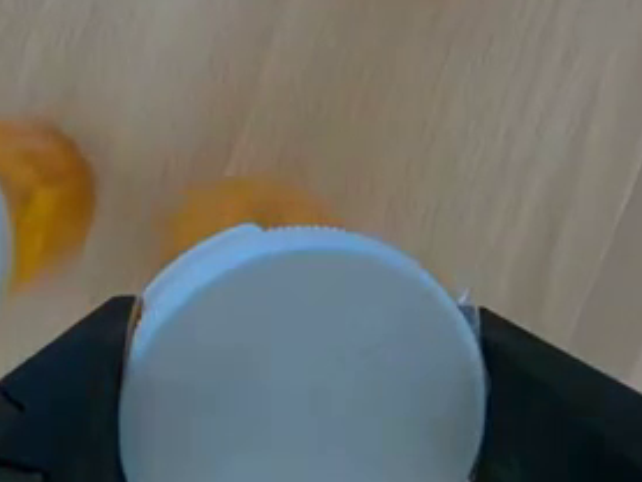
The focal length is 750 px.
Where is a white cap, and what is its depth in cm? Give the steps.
Position in the image: (304, 390)
Edge pixels: (121, 401), (482, 412)
Size in pixels = sqrt((482 - 121)^2 + (412 - 401)^2) = 361 px
True size ≈ 4.1 cm
Distance from the camera = focal length * true size / size in pixels = 750 * 4.1 / 361 = 8.5 cm
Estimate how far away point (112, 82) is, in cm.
17.3
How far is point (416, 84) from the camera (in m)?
0.17
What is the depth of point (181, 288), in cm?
8.3
